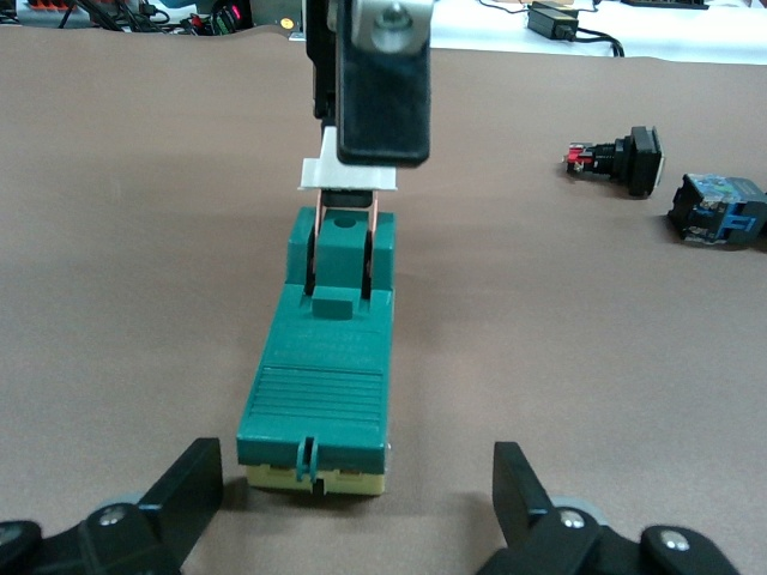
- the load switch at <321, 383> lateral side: Left
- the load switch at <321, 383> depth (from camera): 14.7 centimeters
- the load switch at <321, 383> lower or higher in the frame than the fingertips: Higher
